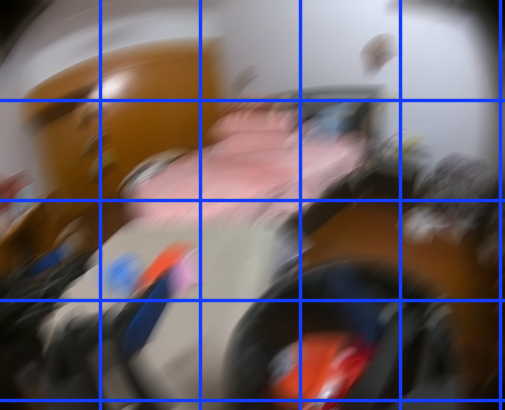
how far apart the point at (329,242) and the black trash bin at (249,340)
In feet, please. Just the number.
3.5
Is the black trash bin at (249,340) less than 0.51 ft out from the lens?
No
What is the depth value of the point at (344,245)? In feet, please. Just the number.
3.7
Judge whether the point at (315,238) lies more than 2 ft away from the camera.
Yes
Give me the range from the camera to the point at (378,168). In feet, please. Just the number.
4.6
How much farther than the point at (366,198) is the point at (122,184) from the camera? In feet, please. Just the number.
3.4
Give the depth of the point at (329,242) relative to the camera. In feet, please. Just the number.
3.9
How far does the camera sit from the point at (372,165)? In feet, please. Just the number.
4.7
